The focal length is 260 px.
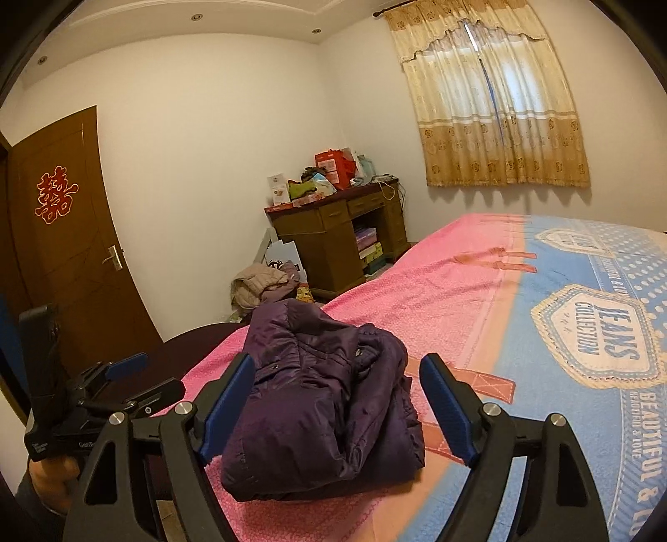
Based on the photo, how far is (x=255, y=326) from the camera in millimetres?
325

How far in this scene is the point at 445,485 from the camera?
0.186 m

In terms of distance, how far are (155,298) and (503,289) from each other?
171.9cm

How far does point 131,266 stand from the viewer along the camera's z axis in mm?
1189

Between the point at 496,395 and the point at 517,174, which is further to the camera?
the point at 517,174

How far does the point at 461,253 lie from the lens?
2.333 ft

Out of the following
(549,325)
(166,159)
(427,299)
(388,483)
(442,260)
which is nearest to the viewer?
(388,483)

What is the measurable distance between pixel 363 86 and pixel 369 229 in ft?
4.704

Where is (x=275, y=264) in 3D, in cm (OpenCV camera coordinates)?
(-44.5, -17.5, 187.5)

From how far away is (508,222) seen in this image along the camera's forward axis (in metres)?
0.933

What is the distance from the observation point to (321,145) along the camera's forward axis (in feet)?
6.953

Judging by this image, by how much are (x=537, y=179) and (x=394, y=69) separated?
4.941 feet

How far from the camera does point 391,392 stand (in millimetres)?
231

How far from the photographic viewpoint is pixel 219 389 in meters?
0.090

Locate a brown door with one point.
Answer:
(66, 234)

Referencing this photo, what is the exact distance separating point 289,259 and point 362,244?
1.868 ft

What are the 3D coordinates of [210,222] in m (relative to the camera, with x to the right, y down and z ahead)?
(-0.833, -0.436, 1.546)

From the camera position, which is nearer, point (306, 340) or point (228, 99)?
point (306, 340)
